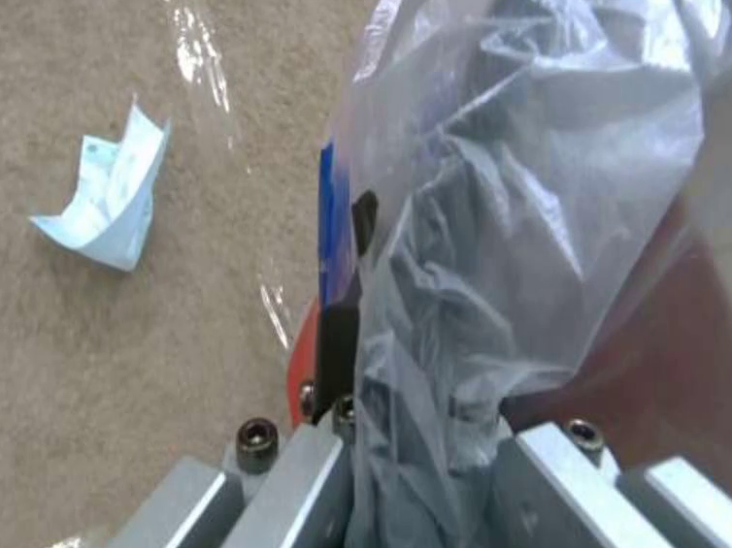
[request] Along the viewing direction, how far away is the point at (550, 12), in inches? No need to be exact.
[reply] ~3 in
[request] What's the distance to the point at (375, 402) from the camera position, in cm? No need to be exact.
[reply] ~9 cm
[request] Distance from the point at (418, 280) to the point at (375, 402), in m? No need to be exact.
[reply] ~0.02 m
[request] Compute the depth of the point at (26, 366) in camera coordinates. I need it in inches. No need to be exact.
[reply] ~13 in
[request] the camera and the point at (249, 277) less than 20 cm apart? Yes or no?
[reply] No
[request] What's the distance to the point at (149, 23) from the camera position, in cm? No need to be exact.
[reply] ~45 cm
